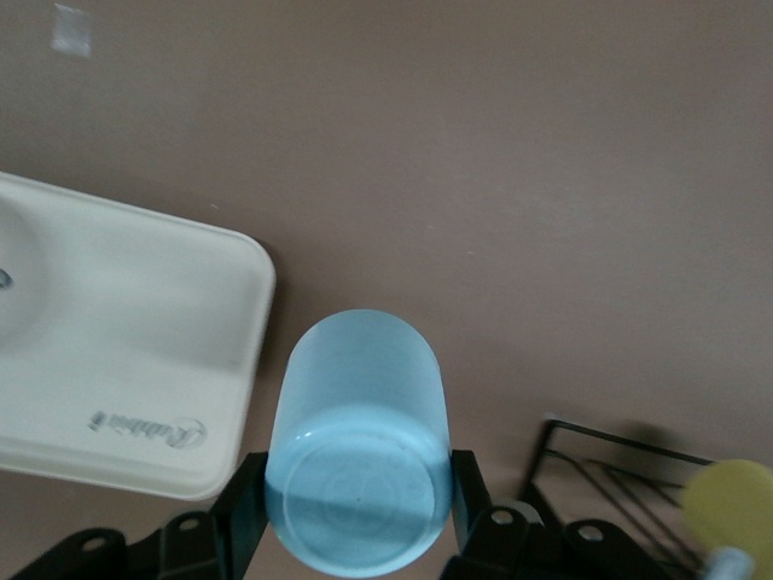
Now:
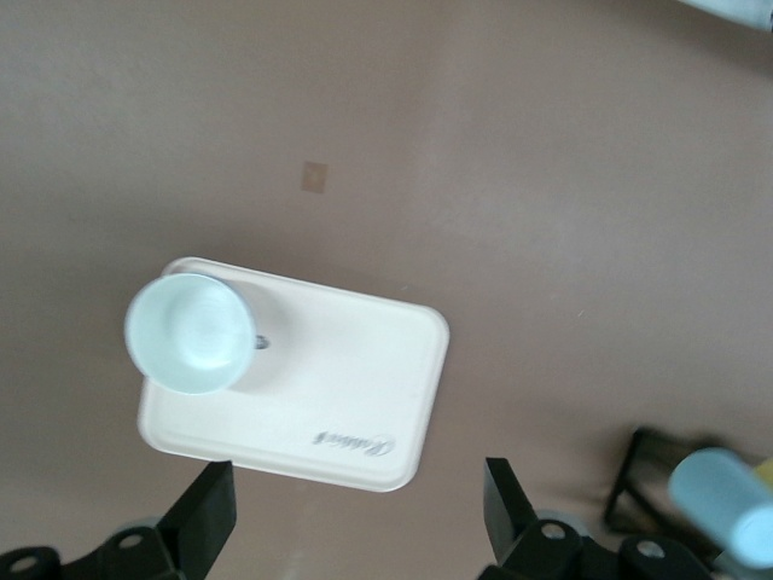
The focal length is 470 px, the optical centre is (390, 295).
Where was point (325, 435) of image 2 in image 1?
[104, 417]
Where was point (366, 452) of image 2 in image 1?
[165, 443]
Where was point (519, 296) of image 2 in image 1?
[381, 224]
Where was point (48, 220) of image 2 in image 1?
out of view
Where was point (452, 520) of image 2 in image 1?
hidden
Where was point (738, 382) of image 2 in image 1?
[687, 355]
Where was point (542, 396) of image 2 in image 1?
hidden
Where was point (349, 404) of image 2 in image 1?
[137, 372]
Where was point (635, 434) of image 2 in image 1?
[550, 421]
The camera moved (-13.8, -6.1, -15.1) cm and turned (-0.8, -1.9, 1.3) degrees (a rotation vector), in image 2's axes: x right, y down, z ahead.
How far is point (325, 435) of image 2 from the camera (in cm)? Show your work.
Same point in image 1: (104, 417)
Lens distortion: small
With the camera's turn undone = (104, 417) rotated by (0.8, 1.9, -1.3) degrees = (129, 414)
Shift in x = 129 - 325 = -196 px
Pixels from centre = 129 - 390 = -261 px
Depth = (focal length × move right - pixels from centre × move ahead) / shift = (470 × (-13.8) - (-261) × (-15.1)) / (-196) = (-6486 - 3941.1) / (-196) = -10427.1 / (-196) = 53.2 cm
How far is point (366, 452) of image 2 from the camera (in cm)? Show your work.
Same point in image 1: (165, 443)
Lens distortion: small
With the camera's turn undone = (165, 443) rotated by (0.8, 1.9, -1.3) degrees = (188, 438)
Shift in x = 188 - 366 = -178 px
Pixels from centre = 188 - 390 = -202 px
Depth = (focal length × move right - pixels from centre × move ahead) / shift = (470 × (-13.8) - (-202) × (-15.1)) / (-178) = (-6486 - 3050.2) / (-178) = -9536.2 / (-178) = 53.6 cm
